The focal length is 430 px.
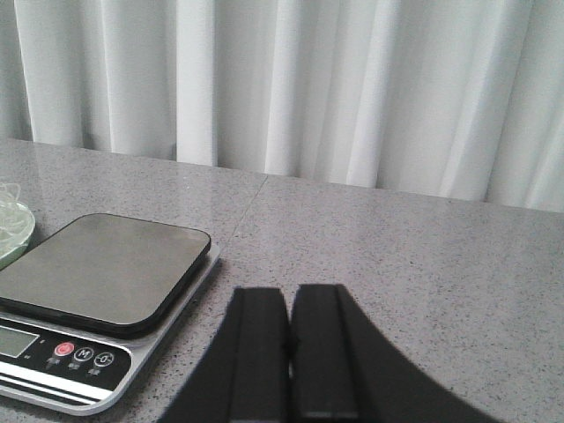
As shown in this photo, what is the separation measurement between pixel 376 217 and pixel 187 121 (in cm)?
33.2

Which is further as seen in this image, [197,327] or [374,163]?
[374,163]

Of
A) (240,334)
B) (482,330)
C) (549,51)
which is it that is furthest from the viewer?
(549,51)

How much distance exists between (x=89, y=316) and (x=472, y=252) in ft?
1.330

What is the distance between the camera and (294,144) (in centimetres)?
67.7

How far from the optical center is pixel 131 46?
0.664 m

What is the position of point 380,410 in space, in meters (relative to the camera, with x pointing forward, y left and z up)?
(0.064, -0.015, -0.030)

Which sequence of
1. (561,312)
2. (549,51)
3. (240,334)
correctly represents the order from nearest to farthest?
(240,334) → (561,312) → (549,51)

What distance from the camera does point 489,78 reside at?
58.9 cm

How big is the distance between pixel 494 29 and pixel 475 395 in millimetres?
462

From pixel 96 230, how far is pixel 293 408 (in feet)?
1.237

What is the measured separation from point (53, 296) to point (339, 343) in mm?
294

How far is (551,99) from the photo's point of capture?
0.602 m

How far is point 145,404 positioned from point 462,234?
1.357ft

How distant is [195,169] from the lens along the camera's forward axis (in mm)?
678

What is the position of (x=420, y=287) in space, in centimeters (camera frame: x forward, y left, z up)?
(42.7, -13.9, -8.5)

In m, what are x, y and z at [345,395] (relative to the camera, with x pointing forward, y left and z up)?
(0.074, -0.011, -0.033)

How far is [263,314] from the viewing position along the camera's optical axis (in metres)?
0.096

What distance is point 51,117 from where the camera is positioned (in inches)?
28.47

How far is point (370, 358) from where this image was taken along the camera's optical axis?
0.077 metres

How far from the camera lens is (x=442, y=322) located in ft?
1.251

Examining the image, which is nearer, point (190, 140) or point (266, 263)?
point (266, 263)

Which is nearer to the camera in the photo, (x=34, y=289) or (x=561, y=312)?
(x=34, y=289)
